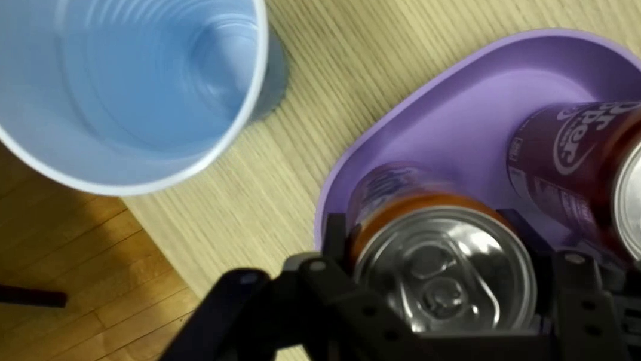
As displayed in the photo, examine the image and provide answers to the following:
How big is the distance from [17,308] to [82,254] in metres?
0.246

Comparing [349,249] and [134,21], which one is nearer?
[349,249]

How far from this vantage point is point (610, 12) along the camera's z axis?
0.214 m

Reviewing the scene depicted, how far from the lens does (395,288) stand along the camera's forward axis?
13.6 cm

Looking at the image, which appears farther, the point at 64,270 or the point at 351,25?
the point at 64,270

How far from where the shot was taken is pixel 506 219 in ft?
0.495

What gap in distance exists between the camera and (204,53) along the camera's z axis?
0.790ft

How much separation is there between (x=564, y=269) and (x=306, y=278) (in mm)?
69

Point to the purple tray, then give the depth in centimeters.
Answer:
[480, 116], 22.8 centimeters

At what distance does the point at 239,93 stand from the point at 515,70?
0.479 ft

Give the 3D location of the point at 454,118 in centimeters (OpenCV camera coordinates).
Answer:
(7.2, -3.3, 23.0)

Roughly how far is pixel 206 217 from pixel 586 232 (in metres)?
0.195

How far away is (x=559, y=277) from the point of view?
108mm

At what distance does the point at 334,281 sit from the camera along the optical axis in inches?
4.34

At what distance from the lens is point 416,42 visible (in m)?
0.228

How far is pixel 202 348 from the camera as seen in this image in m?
0.090

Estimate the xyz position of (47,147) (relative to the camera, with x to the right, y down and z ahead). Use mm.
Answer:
(-85, -10, 141)

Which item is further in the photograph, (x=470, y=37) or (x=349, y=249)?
(x=470, y=37)
